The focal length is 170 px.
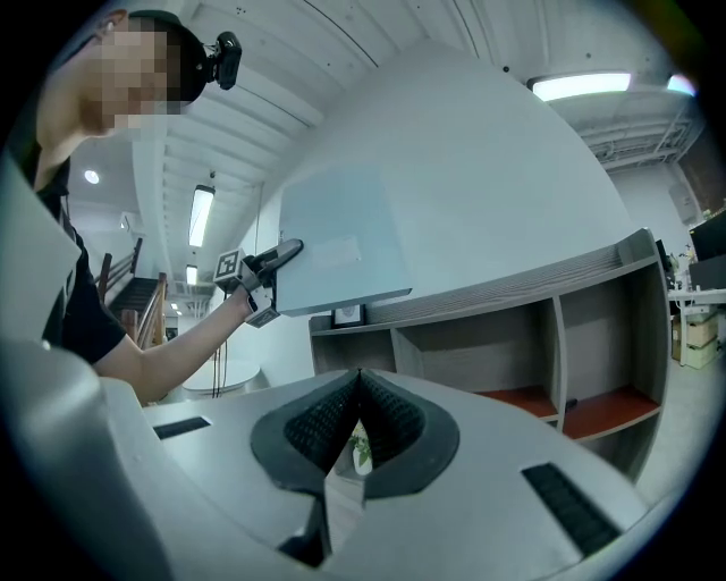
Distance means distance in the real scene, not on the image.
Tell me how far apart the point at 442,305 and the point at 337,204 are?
0.341 meters

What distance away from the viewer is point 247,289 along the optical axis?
0.284m

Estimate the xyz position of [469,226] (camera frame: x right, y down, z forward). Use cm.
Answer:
(27.6, -16.1, 39.4)

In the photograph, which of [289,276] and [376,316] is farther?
[376,316]

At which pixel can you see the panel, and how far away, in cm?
(339, 245), 30.6 cm

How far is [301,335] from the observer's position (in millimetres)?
836

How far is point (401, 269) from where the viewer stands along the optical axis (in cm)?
28.4

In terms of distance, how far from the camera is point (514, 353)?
306 millimetres

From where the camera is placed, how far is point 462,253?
403 mm

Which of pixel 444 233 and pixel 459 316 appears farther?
pixel 444 233

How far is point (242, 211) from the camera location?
1920 millimetres

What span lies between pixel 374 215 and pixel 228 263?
302mm

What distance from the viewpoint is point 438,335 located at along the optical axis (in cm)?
42.4

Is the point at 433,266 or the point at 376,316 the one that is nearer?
the point at 433,266

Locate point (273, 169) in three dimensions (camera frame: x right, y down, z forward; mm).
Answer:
(-913, -1202, 1425)

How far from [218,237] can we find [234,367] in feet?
7.611

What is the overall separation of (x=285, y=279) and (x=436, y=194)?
1.553 feet

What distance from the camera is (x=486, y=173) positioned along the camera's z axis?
1.187 feet
